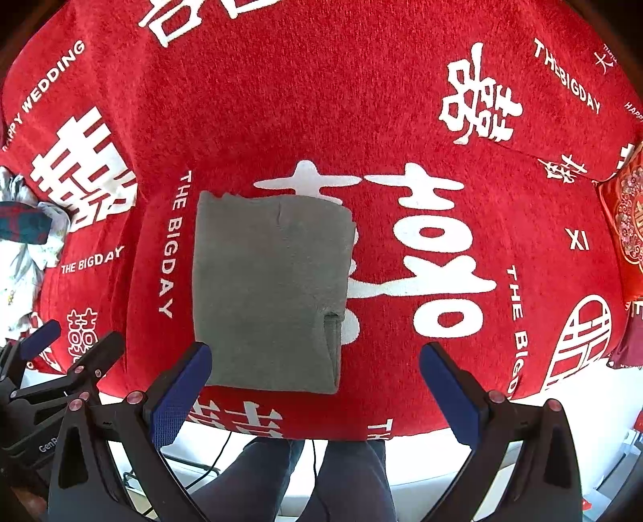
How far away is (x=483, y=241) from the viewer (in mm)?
358

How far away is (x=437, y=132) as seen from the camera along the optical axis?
344 millimetres

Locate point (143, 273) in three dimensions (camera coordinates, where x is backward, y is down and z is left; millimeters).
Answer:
(-411, 1, 349)

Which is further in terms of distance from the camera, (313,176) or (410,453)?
(410,453)

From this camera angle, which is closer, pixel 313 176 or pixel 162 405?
pixel 162 405

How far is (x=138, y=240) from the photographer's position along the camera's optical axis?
0.460m

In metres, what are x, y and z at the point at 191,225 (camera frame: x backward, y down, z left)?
(-0.412, -0.089, 0.233)

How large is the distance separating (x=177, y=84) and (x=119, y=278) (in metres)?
0.412

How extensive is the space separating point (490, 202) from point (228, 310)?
0.506m

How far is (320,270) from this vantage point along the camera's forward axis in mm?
317

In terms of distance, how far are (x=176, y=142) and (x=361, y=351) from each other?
472 millimetres

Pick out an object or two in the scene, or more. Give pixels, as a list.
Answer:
- red cushion [627,220]

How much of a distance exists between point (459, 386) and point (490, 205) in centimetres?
45.6

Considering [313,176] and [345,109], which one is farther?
[313,176]

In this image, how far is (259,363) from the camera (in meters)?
0.298

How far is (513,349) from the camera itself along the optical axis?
1.031ft

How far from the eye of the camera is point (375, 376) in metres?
0.326

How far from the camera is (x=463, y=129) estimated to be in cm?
32.0
